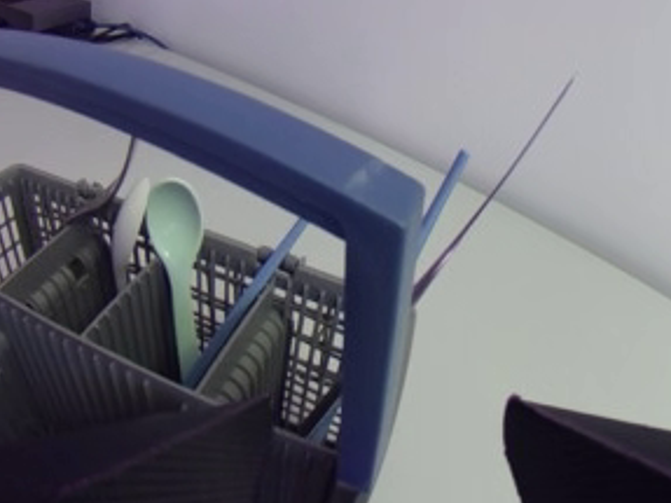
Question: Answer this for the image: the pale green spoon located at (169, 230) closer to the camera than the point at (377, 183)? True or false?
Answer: False

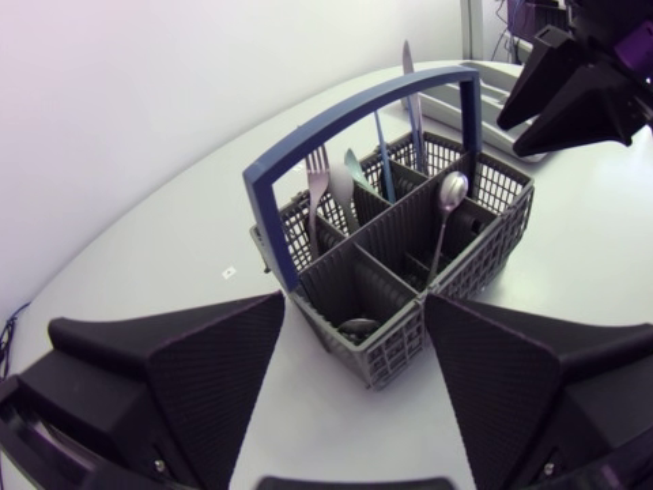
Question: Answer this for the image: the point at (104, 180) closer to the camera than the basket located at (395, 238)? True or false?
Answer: False

